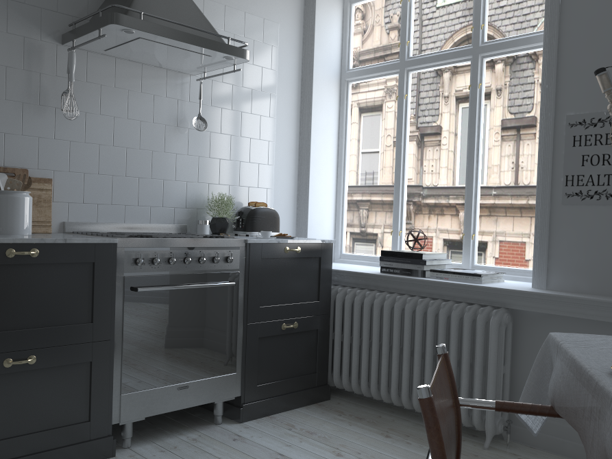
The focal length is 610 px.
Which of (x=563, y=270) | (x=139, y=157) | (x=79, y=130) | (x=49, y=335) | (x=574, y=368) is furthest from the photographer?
(x=139, y=157)

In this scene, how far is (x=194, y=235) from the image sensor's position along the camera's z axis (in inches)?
131

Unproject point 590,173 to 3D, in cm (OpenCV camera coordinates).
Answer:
(142, -28, 303)

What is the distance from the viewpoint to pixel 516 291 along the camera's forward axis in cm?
311

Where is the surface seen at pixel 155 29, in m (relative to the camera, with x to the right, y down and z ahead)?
(-0.74, -0.98, 3.01)

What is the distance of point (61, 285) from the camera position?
8.79 ft

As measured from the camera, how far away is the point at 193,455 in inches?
115

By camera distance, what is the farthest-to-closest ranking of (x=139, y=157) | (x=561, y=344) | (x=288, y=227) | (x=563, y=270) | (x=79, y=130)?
(x=288, y=227) → (x=139, y=157) → (x=79, y=130) → (x=563, y=270) → (x=561, y=344)

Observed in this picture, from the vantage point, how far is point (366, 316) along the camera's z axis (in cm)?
373

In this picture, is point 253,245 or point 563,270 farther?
point 253,245

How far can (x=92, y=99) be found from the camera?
11.1 ft

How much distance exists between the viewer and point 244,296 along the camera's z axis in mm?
3405

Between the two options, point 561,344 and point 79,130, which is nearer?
point 561,344

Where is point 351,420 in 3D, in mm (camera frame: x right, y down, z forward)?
(267, 1109, 3525)

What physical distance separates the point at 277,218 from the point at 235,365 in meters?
1.10

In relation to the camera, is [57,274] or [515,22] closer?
[57,274]

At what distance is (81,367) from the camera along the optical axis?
276 cm

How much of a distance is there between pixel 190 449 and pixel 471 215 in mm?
2180

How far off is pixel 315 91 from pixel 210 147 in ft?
3.26

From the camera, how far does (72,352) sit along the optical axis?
2714 mm

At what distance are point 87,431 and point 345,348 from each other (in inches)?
65.2

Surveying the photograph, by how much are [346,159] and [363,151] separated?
0.55ft

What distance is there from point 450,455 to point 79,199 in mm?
2615
